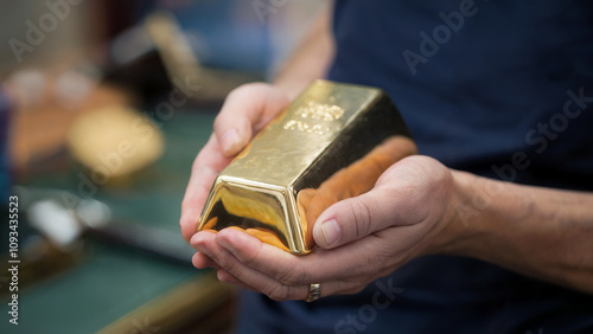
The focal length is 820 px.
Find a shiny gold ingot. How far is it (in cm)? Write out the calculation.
Location: (307, 164)
Endpoints: (198, 230), (393, 104)
Apparent size = √((393 - 198)² + (230 - 104)²) = 232 px
Physical size ≈ 15.0 cm
Depth = focal length × physical size / apparent size = 820 × 15.0 / 232 = 53.0 cm
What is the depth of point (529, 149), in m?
0.59
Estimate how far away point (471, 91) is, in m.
0.62
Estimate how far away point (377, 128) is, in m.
0.57
